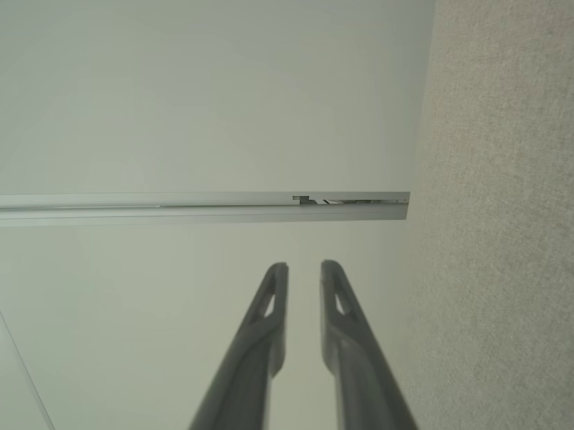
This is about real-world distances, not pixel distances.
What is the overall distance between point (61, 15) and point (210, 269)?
558 millimetres

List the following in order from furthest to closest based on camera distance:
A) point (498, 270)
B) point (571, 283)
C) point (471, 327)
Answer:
point (471, 327)
point (498, 270)
point (571, 283)

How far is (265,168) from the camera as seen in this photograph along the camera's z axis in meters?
0.709

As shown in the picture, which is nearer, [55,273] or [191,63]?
[191,63]

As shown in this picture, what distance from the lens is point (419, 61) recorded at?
626 mm

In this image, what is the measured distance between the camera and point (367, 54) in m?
0.629

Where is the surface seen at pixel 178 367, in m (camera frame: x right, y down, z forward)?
(-0.285, 0.403, 0.881)

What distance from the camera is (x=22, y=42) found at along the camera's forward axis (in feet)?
2.150

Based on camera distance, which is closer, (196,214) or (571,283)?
(571,283)

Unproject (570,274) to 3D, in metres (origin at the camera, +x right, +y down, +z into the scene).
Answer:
(0.131, 0.027, 0.148)

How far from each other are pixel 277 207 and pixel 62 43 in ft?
1.642

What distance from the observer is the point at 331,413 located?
90.5 cm

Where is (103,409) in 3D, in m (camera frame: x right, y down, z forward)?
(-0.525, 0.557, 0.943)

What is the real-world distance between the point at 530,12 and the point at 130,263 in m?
0.818

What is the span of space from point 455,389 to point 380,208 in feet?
1.655

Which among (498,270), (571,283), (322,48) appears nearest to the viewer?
(571,283)

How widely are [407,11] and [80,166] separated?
2.289 ft

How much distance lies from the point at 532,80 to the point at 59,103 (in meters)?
0.780

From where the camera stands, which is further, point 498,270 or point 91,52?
point 91,52

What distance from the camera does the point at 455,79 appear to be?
29.9 cm

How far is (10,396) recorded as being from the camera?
93.3cm

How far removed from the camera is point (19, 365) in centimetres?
91.3

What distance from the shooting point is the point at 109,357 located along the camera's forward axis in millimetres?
885
